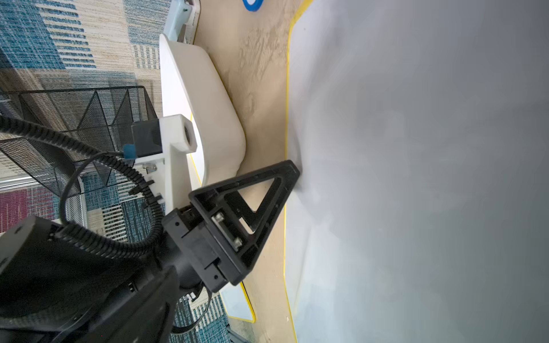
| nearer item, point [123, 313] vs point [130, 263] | Point [123, 313] |
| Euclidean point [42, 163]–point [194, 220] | 64.9 centimeters |
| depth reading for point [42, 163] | 50.9 centimeters |
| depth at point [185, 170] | 18.9 centimeters |
